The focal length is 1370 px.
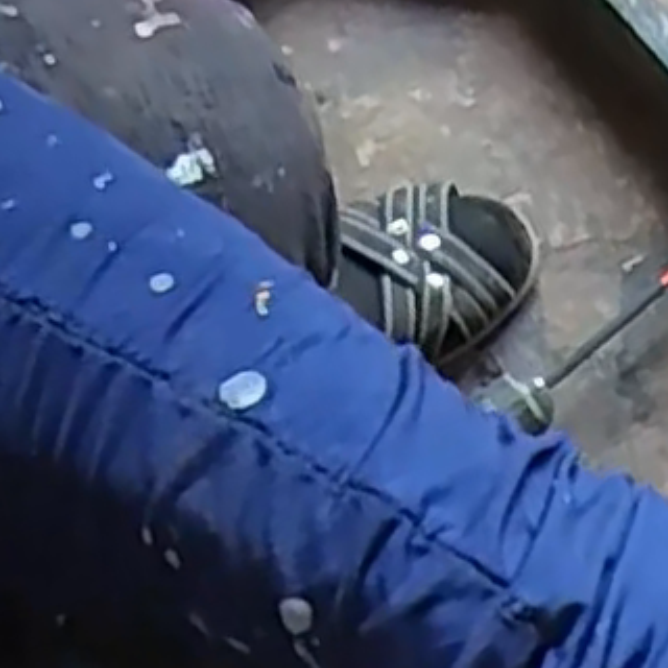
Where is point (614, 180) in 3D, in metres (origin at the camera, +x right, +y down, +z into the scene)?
(0.163, -0.089, 0.780)

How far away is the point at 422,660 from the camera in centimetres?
18.5

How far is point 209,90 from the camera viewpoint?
305mm

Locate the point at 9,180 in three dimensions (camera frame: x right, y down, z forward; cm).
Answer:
(-5.1, -2.4, 22.2)

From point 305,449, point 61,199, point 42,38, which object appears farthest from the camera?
point 42,38

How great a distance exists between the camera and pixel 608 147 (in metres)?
0.782

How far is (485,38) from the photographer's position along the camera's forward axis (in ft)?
2.675

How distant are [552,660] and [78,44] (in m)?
0.187

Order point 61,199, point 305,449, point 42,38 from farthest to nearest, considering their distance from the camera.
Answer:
point 42,38
point 61,199
point 305,449

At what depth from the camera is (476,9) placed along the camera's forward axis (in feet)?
2.714

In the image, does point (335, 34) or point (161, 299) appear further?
point (335, 34)

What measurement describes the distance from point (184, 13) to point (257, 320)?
134 mm

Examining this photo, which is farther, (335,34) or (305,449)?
(335,34)

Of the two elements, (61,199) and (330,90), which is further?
(330,90)

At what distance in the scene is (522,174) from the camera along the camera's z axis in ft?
2.581

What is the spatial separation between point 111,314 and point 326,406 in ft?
0.117

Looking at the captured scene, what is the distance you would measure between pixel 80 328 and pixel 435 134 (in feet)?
2.016

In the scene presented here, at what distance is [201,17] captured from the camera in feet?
1.060

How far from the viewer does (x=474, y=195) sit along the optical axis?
0.774 m

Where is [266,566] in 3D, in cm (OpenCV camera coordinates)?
(-0.9, 3.2, 19.5)

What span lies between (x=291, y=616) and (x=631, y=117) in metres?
0.636

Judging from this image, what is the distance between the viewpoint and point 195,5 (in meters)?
0.326

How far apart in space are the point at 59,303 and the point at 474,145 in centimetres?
61.0
